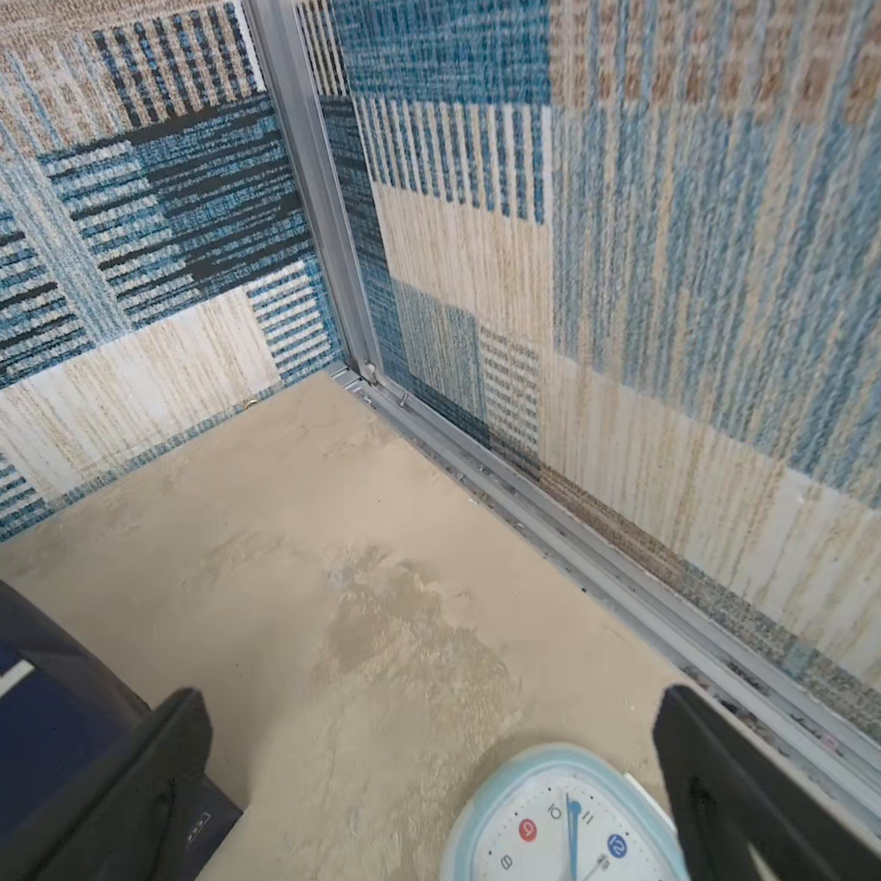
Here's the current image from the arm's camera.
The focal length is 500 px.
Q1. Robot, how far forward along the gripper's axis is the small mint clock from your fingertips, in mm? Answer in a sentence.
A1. Along the gripper's pointing direction, the small mint clock lies ahead of the fingertips by 66 millimeters.

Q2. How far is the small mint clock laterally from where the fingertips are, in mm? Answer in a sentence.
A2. To line the gripper up with the small mint clock, it needs to move 57 millimeters right.

